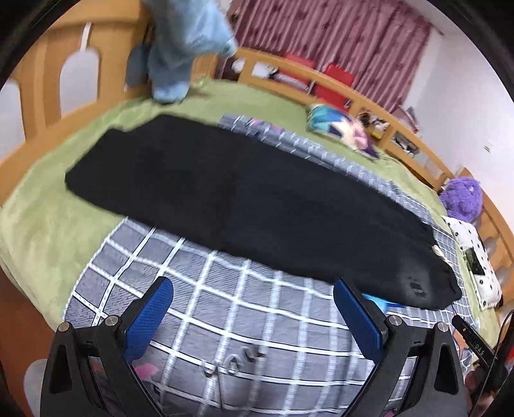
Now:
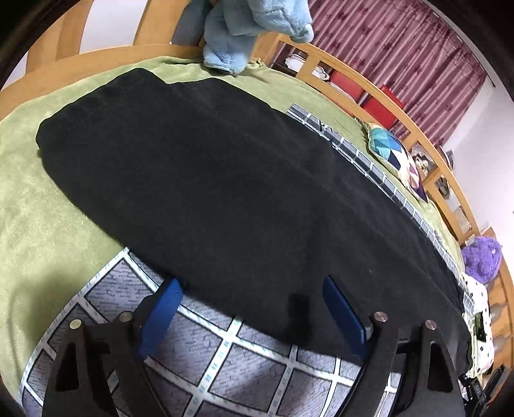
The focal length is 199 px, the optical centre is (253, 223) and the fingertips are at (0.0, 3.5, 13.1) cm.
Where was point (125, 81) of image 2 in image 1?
[104, 139]
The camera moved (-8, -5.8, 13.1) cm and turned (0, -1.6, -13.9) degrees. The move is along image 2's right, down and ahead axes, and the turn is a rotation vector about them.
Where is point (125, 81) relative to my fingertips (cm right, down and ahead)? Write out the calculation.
In image 1: (104, 139)
Lens distortion: too large to triangulate
Depth by eye ≈ 13.7 cm
Right of the camera ≈ -13.7 cm
Down from the camera ≈ -15.3 cm
Offset = (right, down, depth) - fingertips = (-13.7, -15.3, 13.7) - (0.0, 3.5, 13.1) = (-13.7, -18.8, 0.6) cm
If I closed now, would that point be between the fingertips? no
